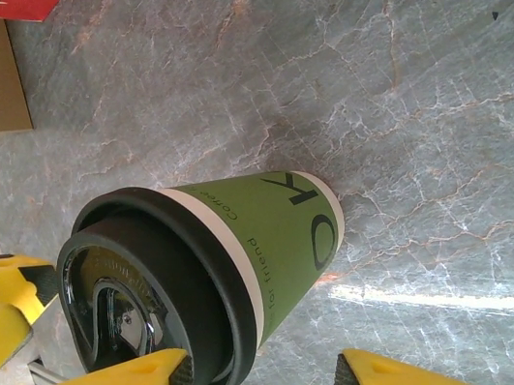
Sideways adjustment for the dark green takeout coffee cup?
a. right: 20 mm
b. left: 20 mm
b. left: 20 mm
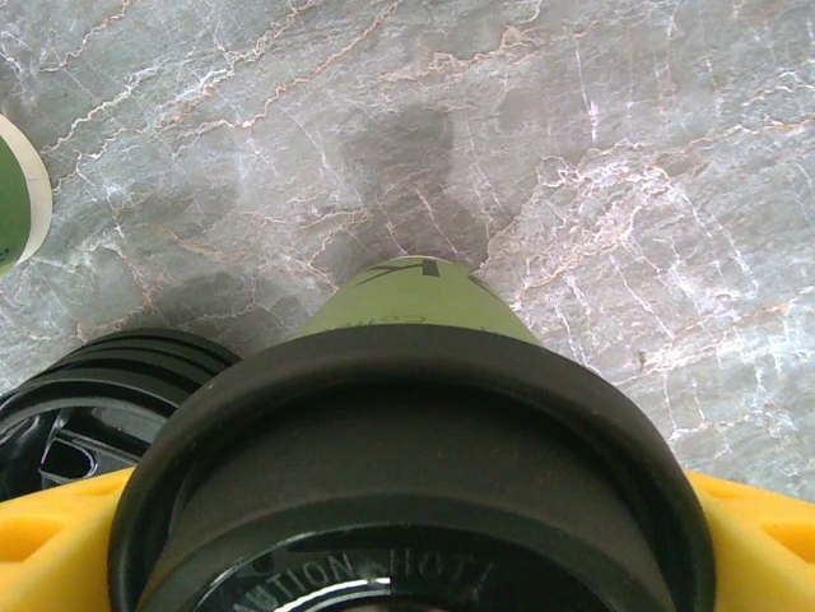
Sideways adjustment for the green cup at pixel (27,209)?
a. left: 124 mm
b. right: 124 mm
a. left: 124 mm
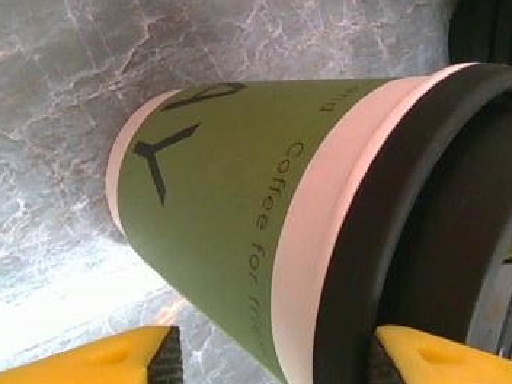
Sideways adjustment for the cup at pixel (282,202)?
right: 2 mm
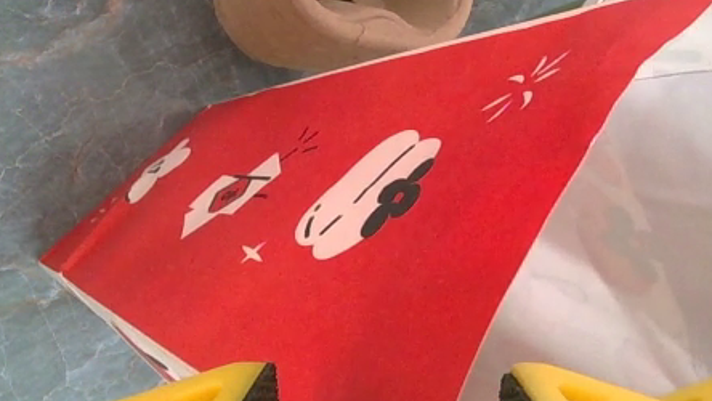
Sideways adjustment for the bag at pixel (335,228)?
left: 12 mm
